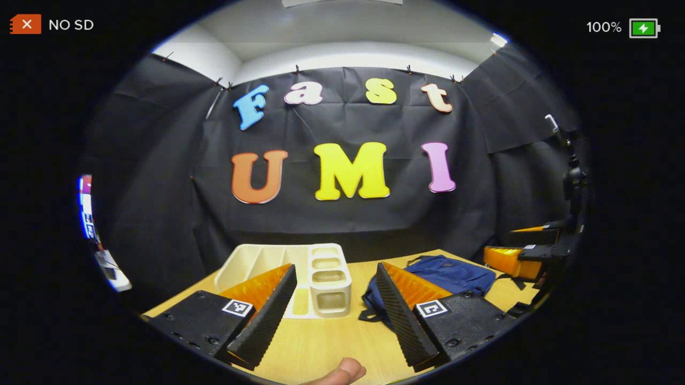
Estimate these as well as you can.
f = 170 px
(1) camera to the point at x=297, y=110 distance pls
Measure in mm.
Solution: It's 819 millimetres away.
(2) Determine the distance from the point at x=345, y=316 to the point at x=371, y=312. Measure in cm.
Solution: Estimated: 6.9 centimetres.
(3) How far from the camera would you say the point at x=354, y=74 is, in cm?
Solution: The point at x=354, y=74 sits about 84.2 centimetres away.
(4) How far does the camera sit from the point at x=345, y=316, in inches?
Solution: That's 13.0 inches.
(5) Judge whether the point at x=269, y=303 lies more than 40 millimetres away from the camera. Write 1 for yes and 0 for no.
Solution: 1
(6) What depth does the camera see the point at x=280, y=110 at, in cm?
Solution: Somewhere near 81.4 centimetres.
